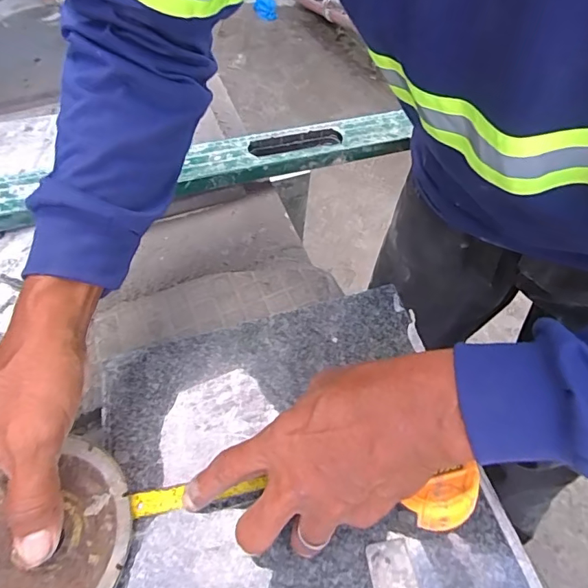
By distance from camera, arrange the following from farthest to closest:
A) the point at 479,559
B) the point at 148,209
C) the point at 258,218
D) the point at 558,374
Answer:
1. the point at 258,218
2. the point at 148,209
3. the point at 479,559
4. the point at 558,374

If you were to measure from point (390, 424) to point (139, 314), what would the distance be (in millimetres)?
272

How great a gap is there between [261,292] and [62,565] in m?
0.25

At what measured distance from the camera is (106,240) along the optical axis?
316mm

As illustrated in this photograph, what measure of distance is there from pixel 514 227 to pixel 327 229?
1167 mm

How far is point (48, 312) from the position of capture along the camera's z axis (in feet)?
0.95

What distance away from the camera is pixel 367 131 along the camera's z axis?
0.57m

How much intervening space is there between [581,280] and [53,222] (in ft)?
1.35

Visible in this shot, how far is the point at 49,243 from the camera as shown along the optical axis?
301mm

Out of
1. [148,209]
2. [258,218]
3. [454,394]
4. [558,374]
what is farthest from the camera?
[258,218]

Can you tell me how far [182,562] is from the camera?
0.32 metres

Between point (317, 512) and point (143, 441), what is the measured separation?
0.15 m

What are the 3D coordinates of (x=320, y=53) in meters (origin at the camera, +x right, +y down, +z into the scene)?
(0.124, -1.113, 2.095)

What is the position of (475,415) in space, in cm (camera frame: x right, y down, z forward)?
(9.3, 6.1, 24.6)

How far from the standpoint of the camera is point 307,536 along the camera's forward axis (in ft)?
0.95

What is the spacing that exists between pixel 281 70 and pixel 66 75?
1972 millimetres

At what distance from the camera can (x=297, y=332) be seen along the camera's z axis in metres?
0.40

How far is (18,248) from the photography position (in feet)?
1.52

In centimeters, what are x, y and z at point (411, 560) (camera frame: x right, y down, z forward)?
(7.3, 16.4, 30.8)

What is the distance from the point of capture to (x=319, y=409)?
0.28 m

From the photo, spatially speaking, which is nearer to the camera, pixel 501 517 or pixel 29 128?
pixel 501 517

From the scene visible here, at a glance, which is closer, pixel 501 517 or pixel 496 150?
pixel 496 150

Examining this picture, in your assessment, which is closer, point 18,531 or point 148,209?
point 18,531
